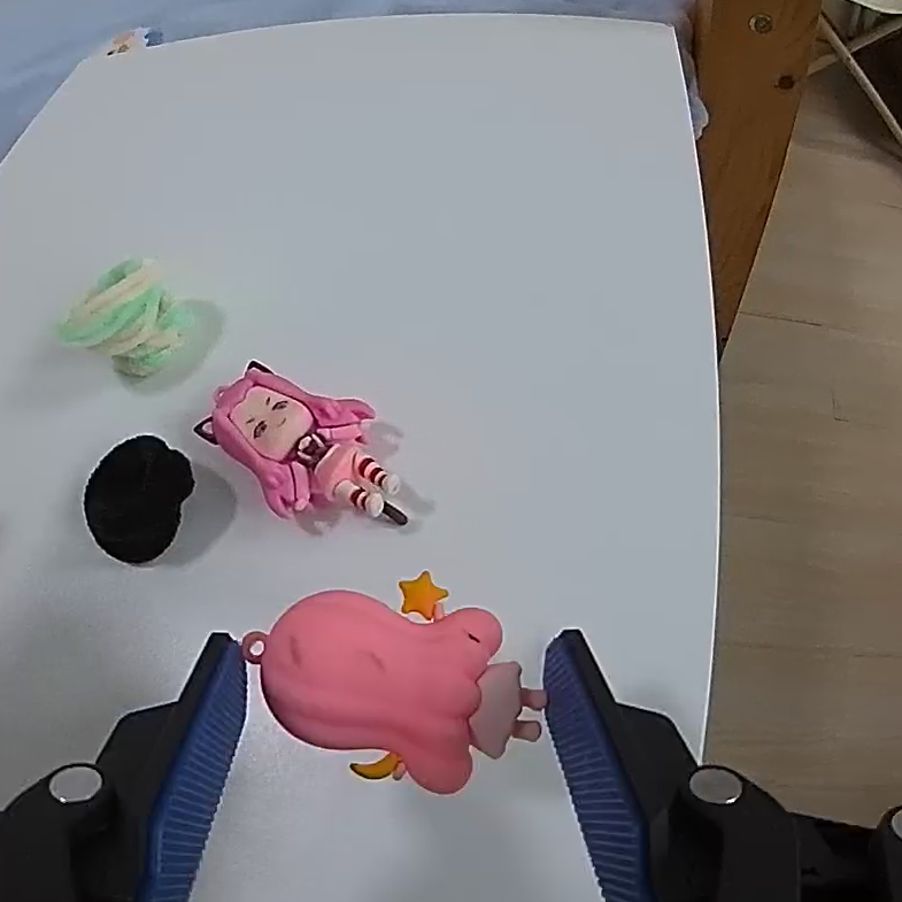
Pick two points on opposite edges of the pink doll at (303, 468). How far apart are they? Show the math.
Real size ≈ 3.4 cm
Endpoints: (286, 517), (330, 397)
Size in the image = √((330 − 286)² + (517 − 397)²) = 128 px
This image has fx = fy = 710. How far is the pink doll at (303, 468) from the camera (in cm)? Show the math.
Distance from the camera = focal length × real size ÷ size in the image = 710 × 3.4 ÷ 128 = 18.9 cm
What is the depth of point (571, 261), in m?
0.217
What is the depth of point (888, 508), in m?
0.620
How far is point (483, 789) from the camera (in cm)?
15.4
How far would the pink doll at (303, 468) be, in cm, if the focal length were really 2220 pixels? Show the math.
Distance from the camera = focal length × real size ÷ size in the image = 2220 × 3.4 ÷ 128 = 59.0 cm
